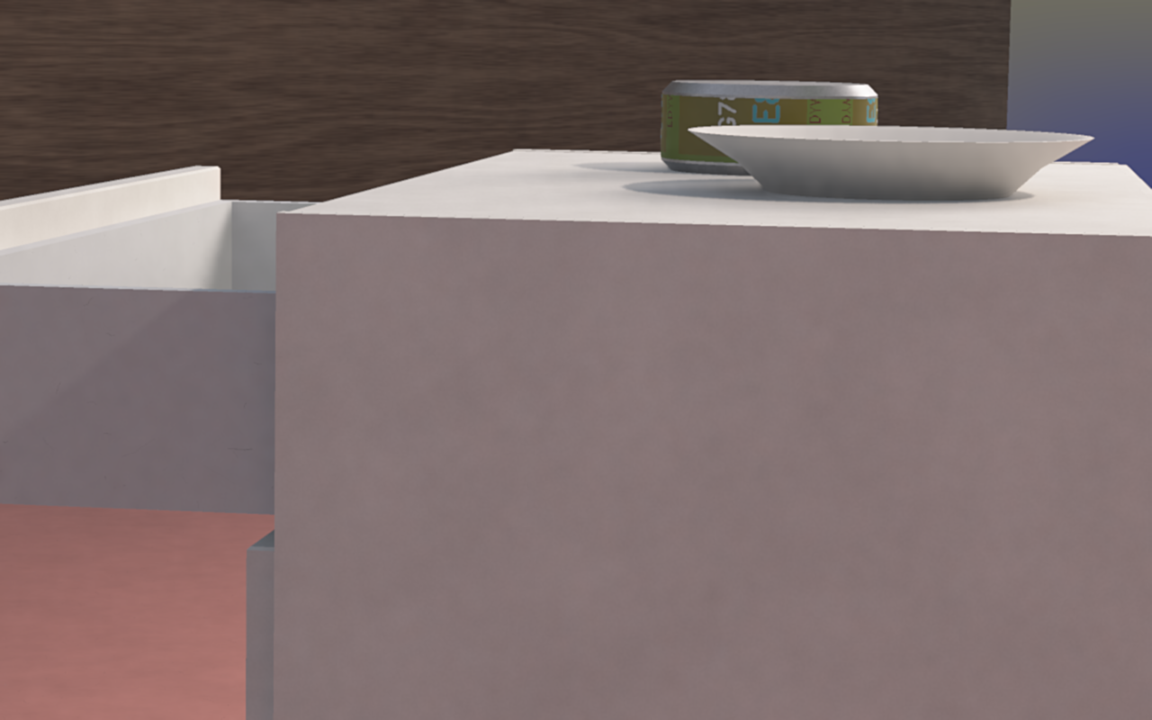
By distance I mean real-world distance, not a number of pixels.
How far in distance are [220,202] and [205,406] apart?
1.383 feet

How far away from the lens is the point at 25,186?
4685mm

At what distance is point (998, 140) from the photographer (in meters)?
1.08

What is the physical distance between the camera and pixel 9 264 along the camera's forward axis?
1.02 metres

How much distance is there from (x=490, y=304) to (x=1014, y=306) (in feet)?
0.50

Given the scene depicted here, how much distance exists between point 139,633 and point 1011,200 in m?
1.63

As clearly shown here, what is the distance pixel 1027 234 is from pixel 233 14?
13.839 feet

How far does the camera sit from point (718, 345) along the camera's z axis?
0.86m

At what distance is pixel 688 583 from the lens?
868 millimetres

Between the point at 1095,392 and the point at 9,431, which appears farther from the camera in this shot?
the point at 9,431

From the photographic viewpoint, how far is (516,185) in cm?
104.2

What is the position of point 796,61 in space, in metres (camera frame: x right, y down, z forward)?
(0.455, -0.614, 6.076)

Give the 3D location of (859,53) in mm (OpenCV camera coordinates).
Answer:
(599, -646, 6228)

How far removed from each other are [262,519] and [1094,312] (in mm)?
2312

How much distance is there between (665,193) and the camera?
1009mm

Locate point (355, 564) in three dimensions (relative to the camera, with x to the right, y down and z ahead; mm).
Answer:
(-66, 61, 881)

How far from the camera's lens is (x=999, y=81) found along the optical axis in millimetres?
6608

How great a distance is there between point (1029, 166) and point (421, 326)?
0.804 feet

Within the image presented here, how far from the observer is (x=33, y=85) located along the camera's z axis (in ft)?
15.35
